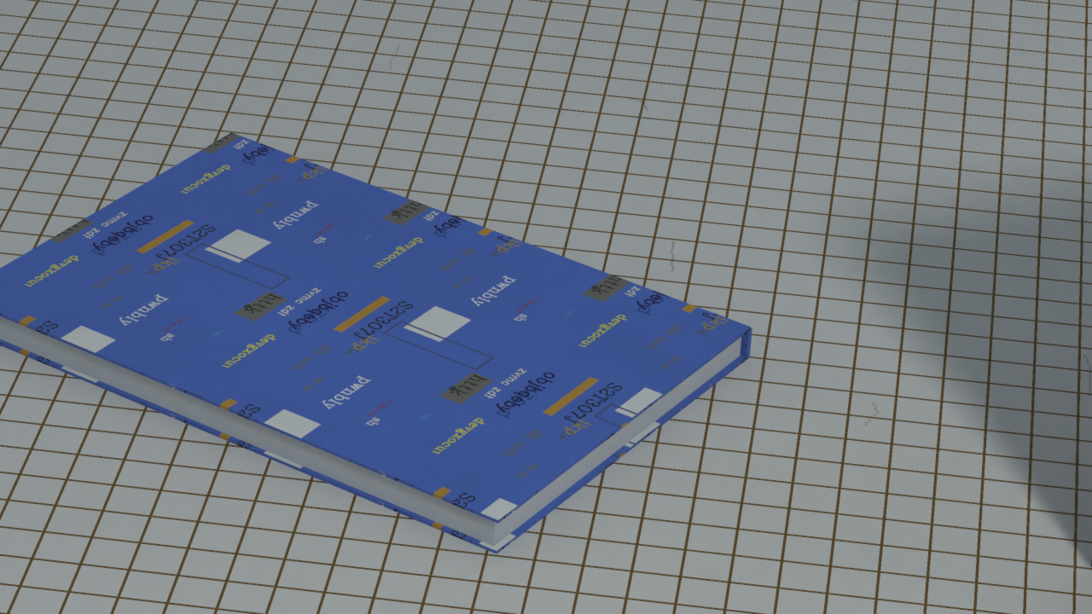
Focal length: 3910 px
Seen from the camera, the book at 363,337 lies at a depth of 114.4 cm.
A string stretched from point 455,412 to the book at 363,337 would measure 4.8 cm.
Measured from the camera, point 240,232 is 119.5 cm away.
Looking through the camera, point 380,405 is about 111.2 cm away.
Point 149,182 appears at a camera distance of 121.9 cm.
Point 255,147 has a depth from the camera of 124.3 cm.
From the lens, point 455,412 is about 111.1 cm away.
The camera sees point 375,438 at a depth of 109.7 cm.
